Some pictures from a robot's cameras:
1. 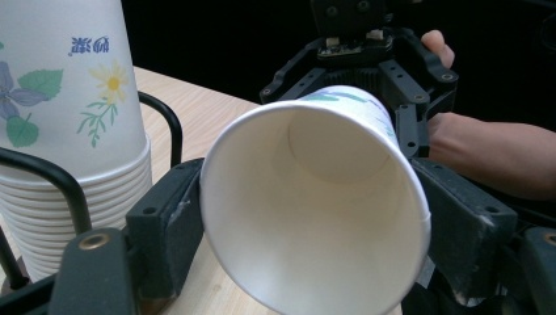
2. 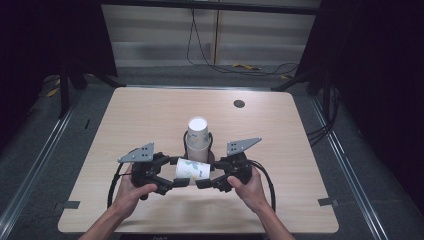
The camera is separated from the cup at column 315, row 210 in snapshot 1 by 4.4 inches.
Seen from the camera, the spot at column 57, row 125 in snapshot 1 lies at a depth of 4.5 inches.
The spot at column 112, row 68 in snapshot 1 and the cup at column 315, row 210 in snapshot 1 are 4.1 inches apart.
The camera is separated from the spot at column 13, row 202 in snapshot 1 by 5.0 inches.
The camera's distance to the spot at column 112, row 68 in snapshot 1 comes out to 4.8 inches.
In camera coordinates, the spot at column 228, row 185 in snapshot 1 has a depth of 3.5 inches.
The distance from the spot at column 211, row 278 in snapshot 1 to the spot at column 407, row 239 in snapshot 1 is 7.4 inches.
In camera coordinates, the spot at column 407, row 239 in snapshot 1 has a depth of 3.1 inches.
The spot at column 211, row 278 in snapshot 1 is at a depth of 8.9 inches.
